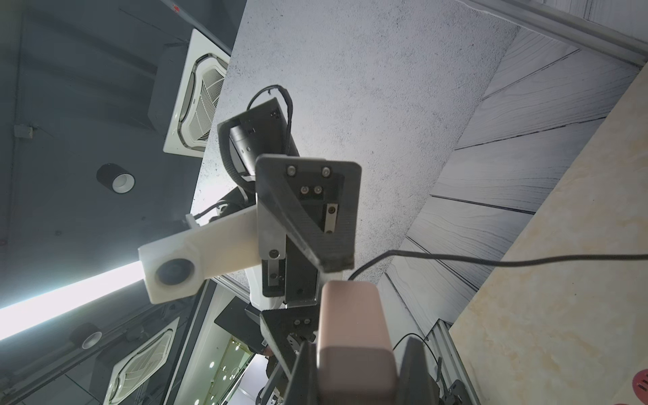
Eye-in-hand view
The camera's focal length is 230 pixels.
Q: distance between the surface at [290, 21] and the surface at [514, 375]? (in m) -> 0.920
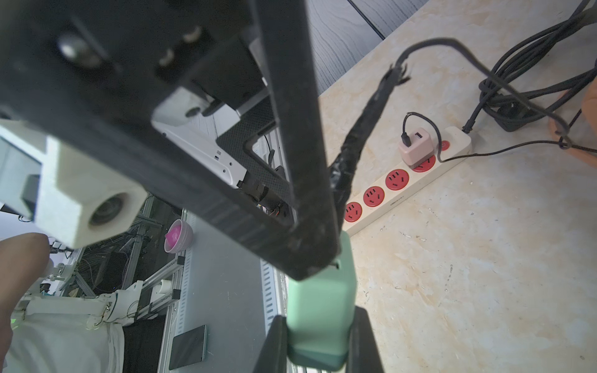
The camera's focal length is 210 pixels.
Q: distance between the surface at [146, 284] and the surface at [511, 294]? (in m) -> 1.033
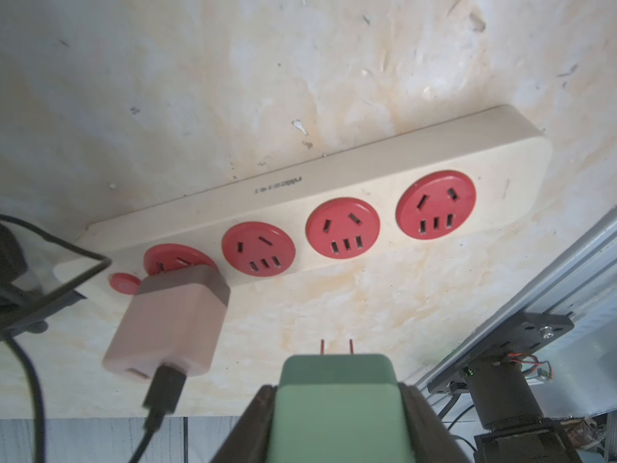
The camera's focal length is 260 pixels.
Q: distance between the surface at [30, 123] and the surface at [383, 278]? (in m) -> 0.209
